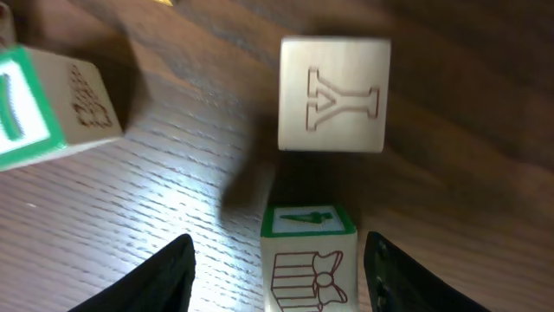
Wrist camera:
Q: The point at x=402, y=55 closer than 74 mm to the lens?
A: no
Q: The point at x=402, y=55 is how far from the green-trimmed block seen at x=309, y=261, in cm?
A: Somewhere around 8.0 cm.
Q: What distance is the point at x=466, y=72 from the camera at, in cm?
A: About 10.3 cm from the camera.
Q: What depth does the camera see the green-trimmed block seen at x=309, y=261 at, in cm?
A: 8.6 cm.
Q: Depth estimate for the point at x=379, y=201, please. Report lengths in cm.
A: I'd estimate 11.2 cm.
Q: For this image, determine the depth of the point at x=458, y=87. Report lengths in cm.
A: Roughly 10.4 cm from the viewpoint.
